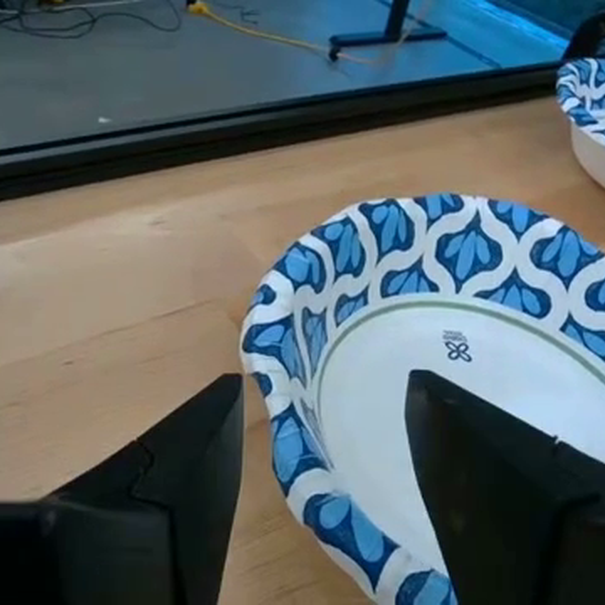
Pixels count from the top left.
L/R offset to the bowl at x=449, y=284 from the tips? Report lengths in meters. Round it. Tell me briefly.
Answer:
For the bowl at x=449, y=284: 0.07 m right.
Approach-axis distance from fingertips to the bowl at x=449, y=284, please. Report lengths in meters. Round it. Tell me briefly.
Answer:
It's 0.13 m.
